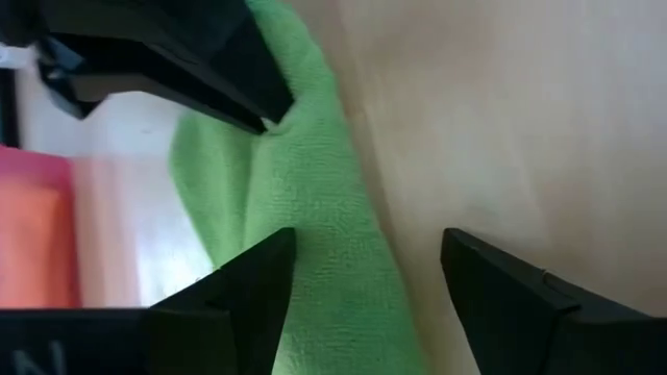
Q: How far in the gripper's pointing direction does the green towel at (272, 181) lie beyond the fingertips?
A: 2 cm
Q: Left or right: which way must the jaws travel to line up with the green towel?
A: left
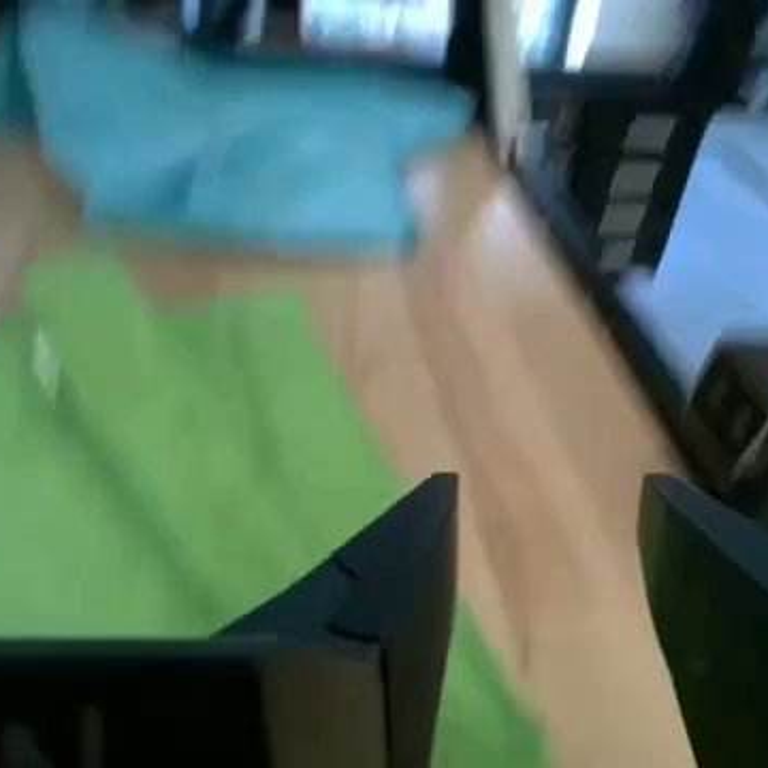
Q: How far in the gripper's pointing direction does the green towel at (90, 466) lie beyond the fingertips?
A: 13 cm
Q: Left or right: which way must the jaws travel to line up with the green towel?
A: left
